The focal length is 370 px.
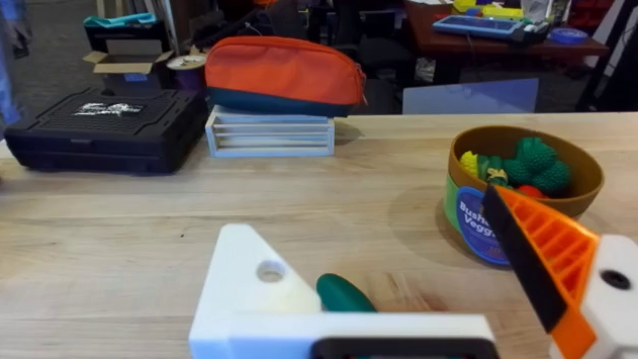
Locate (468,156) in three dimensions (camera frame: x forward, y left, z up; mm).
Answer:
(383, -155, 24)

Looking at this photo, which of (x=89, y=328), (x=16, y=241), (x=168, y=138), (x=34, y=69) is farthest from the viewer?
(x=34, y=69)

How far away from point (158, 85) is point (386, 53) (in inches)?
65.68

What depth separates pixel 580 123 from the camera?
646mm

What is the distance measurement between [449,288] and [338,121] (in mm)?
370

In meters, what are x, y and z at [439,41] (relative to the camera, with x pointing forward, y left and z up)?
(1.430, -0.463, 0.529)

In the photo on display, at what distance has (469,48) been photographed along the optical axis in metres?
1.396

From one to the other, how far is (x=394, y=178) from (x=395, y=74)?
6.678 feet

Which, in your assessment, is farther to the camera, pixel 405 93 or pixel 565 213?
pixel 405 93

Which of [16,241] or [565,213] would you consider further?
[16,241]

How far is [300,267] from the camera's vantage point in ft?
1.247

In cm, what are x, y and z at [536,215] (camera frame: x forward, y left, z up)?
(14.4, -8.4, -1.4)

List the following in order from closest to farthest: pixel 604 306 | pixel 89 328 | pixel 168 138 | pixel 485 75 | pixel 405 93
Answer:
pixel 604 306 → pixel 89 328 → pixel 168 138 → pixel 405 93 → pixel 485 75

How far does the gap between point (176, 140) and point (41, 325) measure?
0.275 m

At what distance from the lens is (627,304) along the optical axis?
101mm

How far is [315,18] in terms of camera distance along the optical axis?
9.673 feet

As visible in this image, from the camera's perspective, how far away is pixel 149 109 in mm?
549

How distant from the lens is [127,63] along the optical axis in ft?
9.014

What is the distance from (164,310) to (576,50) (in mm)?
1614

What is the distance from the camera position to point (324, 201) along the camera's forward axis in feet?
1.535

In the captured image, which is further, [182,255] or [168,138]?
[168,138]

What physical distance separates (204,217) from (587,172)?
0.414m

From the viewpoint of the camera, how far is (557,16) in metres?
1.540
